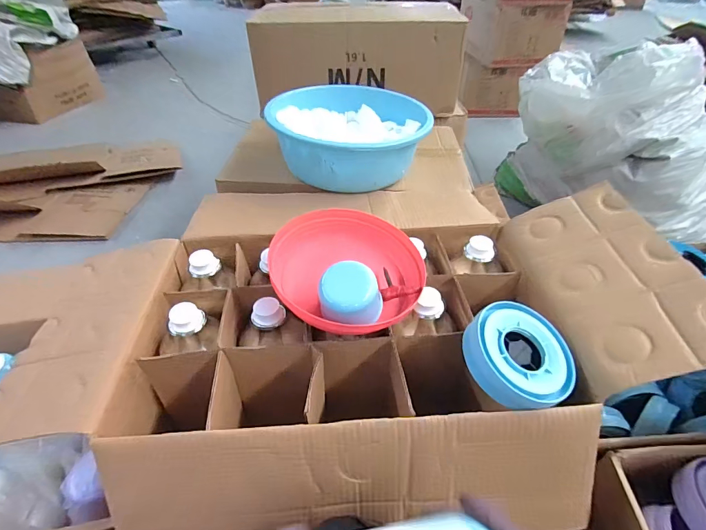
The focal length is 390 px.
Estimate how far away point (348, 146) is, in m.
0.838
